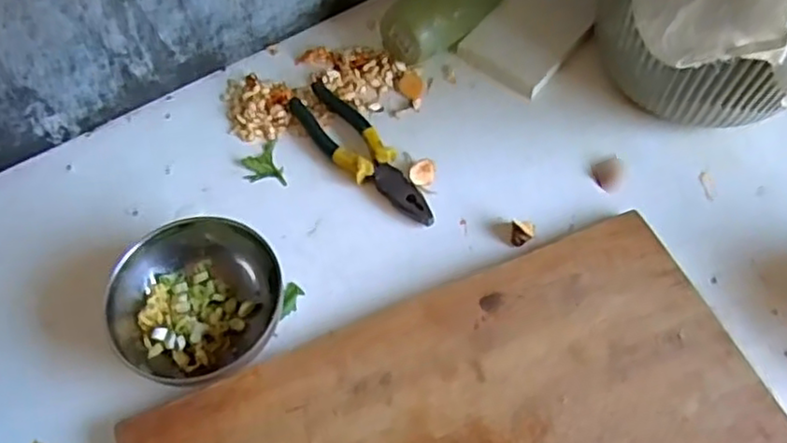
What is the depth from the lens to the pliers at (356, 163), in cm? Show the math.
Edges: (297, 97), (426, 226)
True size across the view ≈ 18.1 cm
Size in the image = √((426 − 297)² + (226 − 97)²) = 182 px
Focal length ≈ 680 px
Depth = focal length × true size ÷ size in the image = 680 × 18.1 ÷ 182 = 67.6 cm
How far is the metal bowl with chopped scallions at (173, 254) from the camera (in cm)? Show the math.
Edges: (105, 300), (282, 300)
True size across the view ≈ 15.1 cm
Size in the image = 282 − 105 = 177 px
Depth = focal length × true size ÷ size in the image = 680 × 15.1 ÷ 177 = 58.0 cm
